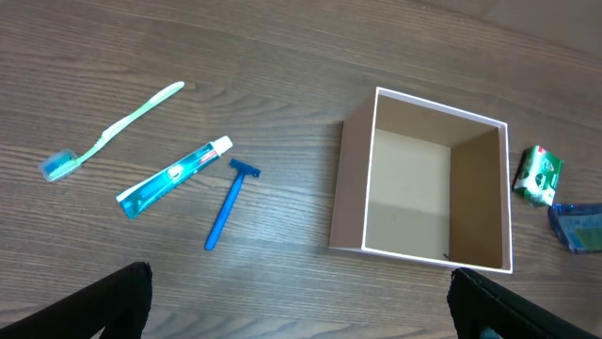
Question: From the camera's view, which side of the toothpaste at (136,198), right or left, is farther from the gripper?
Answer: left

Question: Which side of the frame should the arm head for if it wants to avoid the toothpaste at (136,198): left or right?
Answer: right

Question: After turning this image 90 degrees to the right, is the container at (420,212) in the bottom or top half?
Answer: bottom

Question: Turning the image 90 degrees clockwise, in which half would the container at (420,212) land, top or bottom?
Answer: bottom

